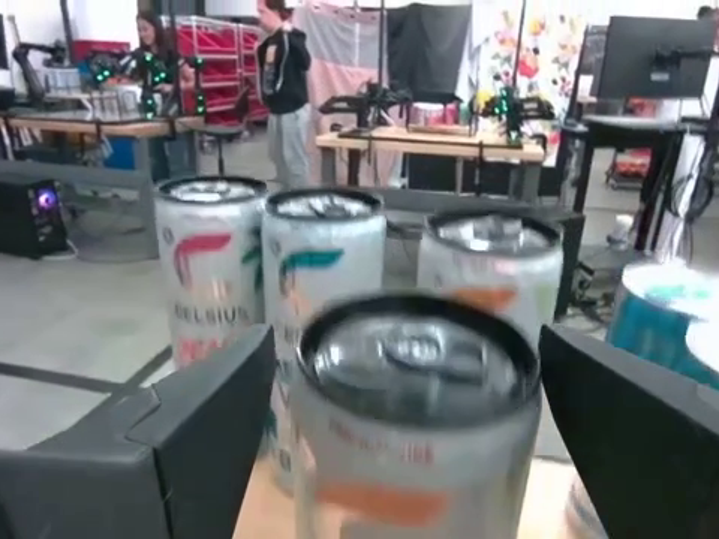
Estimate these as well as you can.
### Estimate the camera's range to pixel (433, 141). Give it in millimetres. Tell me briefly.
The camera sees pixel (433, 141) at a depth of 2604 millimetres.

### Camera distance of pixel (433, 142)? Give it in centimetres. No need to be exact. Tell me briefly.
Pixel (433, 142) appears at a camera distance of 259 centimetres.

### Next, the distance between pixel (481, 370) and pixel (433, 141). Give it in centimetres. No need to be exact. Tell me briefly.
The estimated distance from pixel (433, 141) to pixel (481, 370) is 263 centimetres.

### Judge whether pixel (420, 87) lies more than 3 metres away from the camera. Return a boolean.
True

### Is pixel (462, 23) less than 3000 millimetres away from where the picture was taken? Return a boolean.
False

